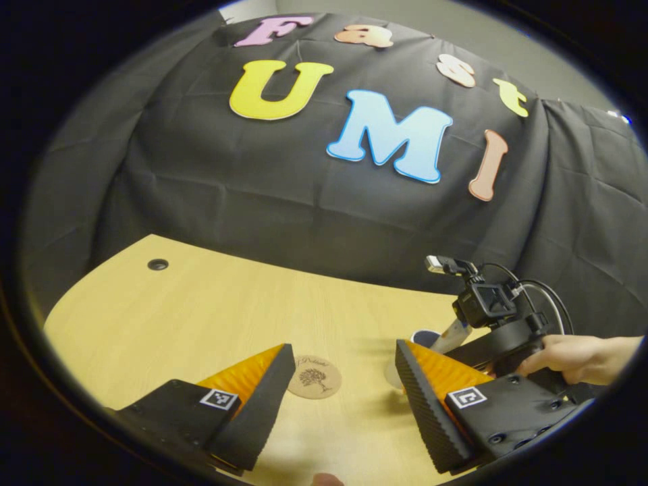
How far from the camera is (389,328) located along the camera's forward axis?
0.452 meters

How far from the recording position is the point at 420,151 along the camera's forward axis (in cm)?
68.6

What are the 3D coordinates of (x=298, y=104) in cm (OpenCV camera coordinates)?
(-10.6, -56.2, 62.5)

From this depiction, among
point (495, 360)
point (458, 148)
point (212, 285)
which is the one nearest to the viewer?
point (495, 360)

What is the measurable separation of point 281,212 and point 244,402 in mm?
719

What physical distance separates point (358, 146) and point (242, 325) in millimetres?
698

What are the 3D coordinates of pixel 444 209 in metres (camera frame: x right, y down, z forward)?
(0.470, -0.156, 0.747)

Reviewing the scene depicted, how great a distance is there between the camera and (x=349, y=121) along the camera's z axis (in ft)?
2.133

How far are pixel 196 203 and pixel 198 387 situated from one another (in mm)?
814

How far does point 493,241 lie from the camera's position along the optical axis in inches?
30.95

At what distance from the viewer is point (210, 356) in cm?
25.5

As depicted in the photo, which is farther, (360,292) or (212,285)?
(360,292)

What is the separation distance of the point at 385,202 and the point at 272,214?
1.335 feet

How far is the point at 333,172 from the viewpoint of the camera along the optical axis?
711 millimetres

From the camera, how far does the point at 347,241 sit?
79.2 cm

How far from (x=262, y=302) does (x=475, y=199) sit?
0.894 metres

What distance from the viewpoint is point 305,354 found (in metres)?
0.322

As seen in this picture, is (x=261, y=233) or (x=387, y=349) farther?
(x=261, y=233)

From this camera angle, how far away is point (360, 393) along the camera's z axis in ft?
0.827

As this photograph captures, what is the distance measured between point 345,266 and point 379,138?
558mm

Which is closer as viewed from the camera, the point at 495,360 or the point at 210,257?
the point at 495,360

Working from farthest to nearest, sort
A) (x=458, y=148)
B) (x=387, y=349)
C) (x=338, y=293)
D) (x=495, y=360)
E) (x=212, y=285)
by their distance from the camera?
(x=458, y=148), (x=338, y=293), (x=212, y=285), (x=387, y=349), (x=495, y=360)

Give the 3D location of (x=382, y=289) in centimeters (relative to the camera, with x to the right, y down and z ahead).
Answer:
(18.4, 16.9, 65.3)
